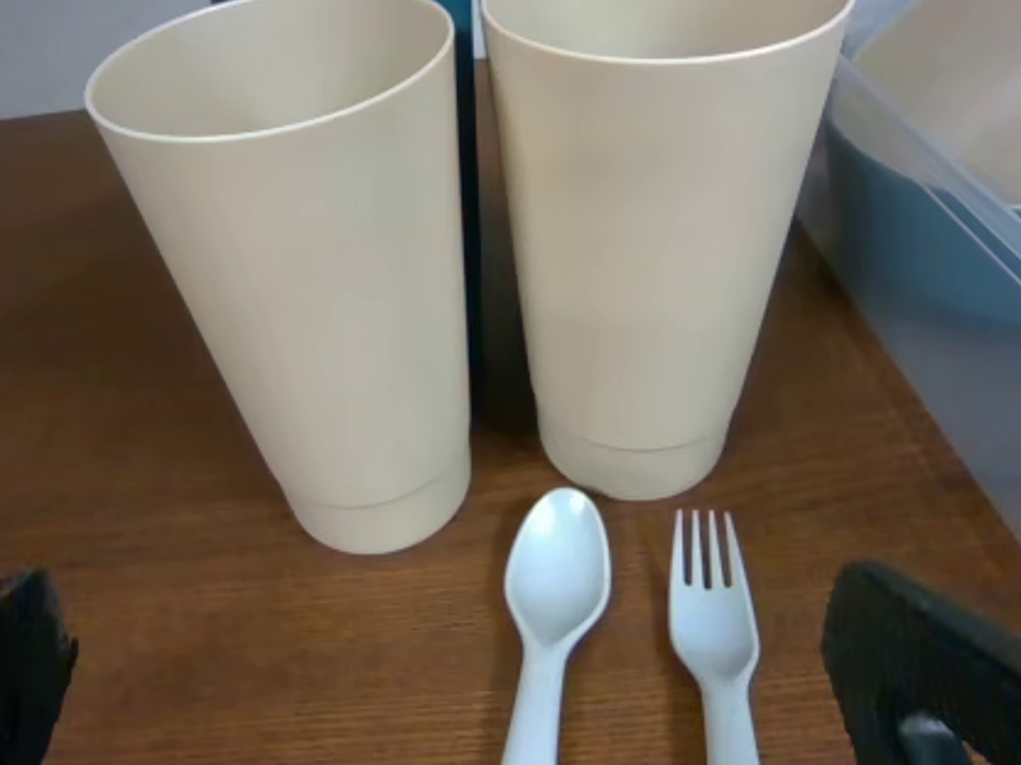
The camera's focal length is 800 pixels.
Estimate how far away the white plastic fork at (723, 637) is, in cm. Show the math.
True size ≈ 2.4 cm
Edges: (673, 637), (757, 637)
Size in pixels = 757 - 673 = 84 px
Depth = focal length * true size / size in pixels = 800 * 2.4 / 84 = 22.9 cm
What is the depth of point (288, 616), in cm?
26.3
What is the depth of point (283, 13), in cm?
22.9
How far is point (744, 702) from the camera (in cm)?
22.0
